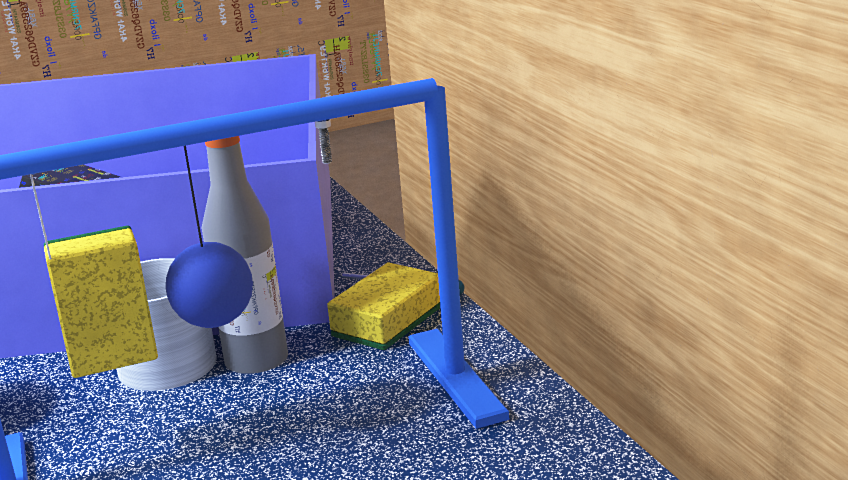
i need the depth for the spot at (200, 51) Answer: approximately 4.088 m
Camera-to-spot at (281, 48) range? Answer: approximately 4.205 m
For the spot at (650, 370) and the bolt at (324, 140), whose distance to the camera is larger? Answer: the spot at (650, 370)
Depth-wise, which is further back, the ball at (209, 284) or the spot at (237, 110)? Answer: the spot at (237, 110)
